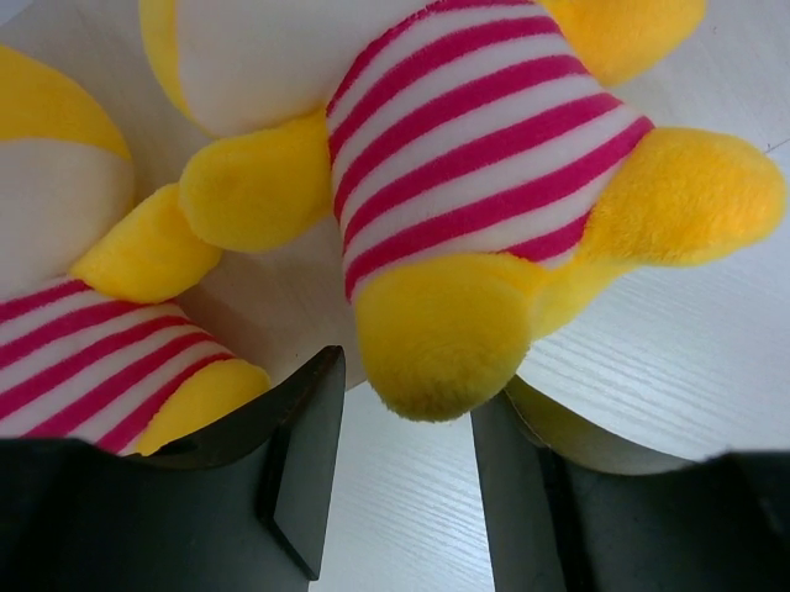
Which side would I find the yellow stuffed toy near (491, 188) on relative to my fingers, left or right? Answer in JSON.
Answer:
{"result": "right"}
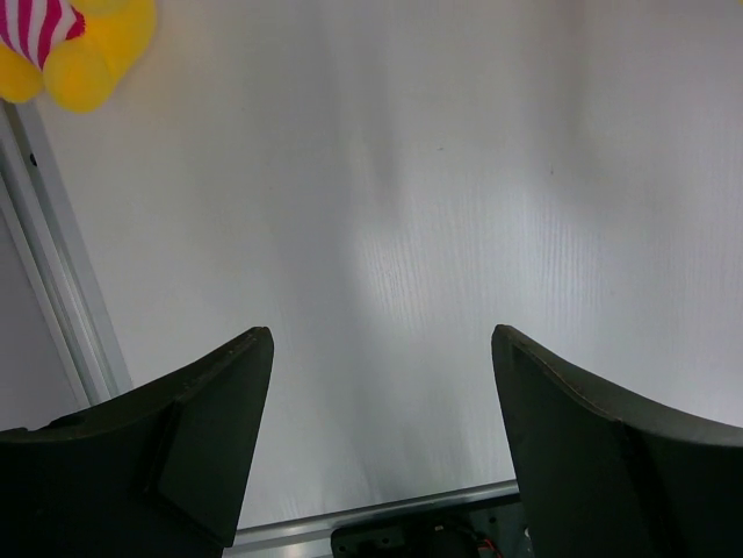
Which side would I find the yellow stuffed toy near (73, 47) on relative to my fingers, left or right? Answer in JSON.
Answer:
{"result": "left"}
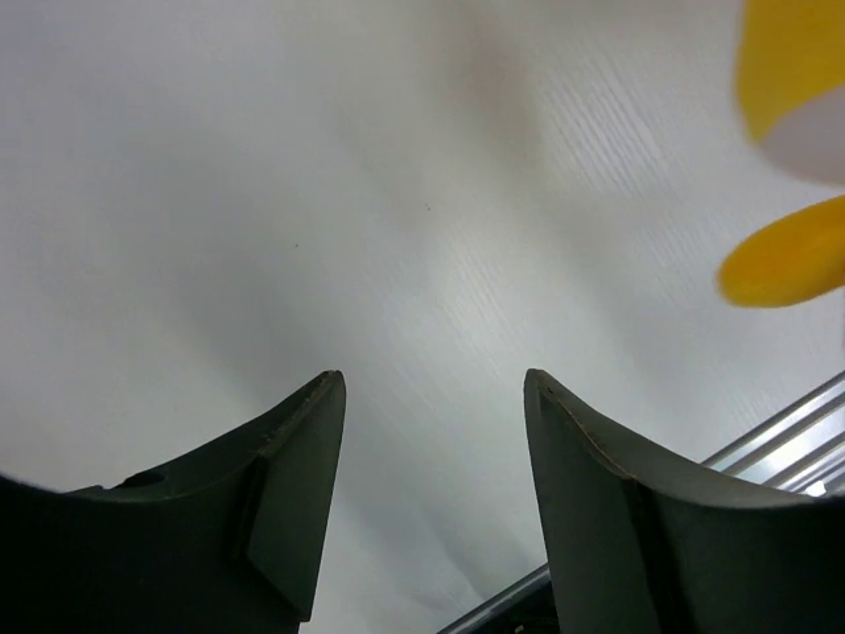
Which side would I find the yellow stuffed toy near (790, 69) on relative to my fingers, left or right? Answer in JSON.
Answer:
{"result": "right"}
